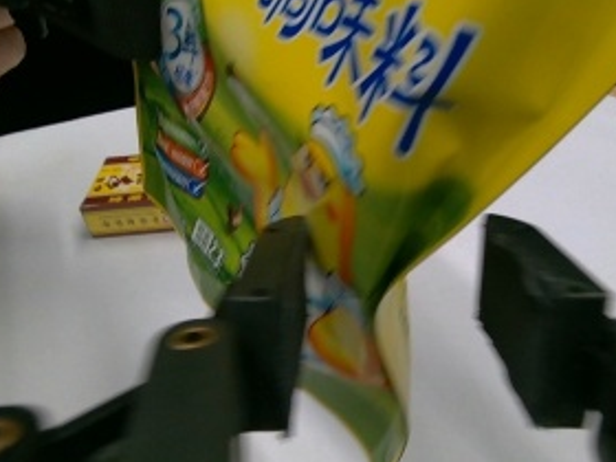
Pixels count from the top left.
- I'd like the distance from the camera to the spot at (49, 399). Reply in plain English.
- Depth: 8.5 inches.
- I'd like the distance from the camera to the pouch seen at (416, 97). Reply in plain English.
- Depth: 3.0 inches.
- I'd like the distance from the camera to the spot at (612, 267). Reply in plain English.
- Depth: 9.8 inches.
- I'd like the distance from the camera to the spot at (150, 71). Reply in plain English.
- Depth: 6.1 inches.
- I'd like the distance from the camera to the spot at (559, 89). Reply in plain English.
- Depth: 2.5 inches.
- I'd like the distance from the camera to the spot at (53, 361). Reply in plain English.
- Depth: 9.1 inches.
